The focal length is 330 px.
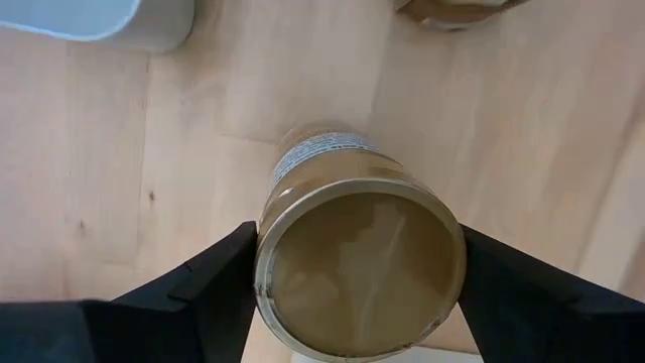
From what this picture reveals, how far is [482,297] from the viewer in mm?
83

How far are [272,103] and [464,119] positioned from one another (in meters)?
0.129

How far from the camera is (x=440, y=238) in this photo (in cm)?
8.5

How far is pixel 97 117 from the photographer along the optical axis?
0.658 feet

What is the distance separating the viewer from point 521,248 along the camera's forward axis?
0.815 ft

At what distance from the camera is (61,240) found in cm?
21.6

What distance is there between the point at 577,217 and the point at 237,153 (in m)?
0.256

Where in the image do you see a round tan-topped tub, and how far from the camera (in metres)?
(359, 267), 0.086 metres

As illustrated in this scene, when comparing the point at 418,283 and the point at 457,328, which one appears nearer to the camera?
the point at 418,283

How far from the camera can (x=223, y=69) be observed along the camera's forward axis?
20.1 centimetres

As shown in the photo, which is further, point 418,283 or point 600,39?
point 600,39

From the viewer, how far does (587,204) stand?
0.803 ft

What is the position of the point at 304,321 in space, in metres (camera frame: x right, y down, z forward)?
(-0.006, 0.037, 0.088)

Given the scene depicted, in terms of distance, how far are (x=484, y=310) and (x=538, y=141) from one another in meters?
0.195

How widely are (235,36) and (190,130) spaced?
6.4cm

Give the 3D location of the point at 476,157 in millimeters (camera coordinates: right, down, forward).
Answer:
(106, -19, 229)

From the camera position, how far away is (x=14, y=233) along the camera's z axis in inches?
8.34
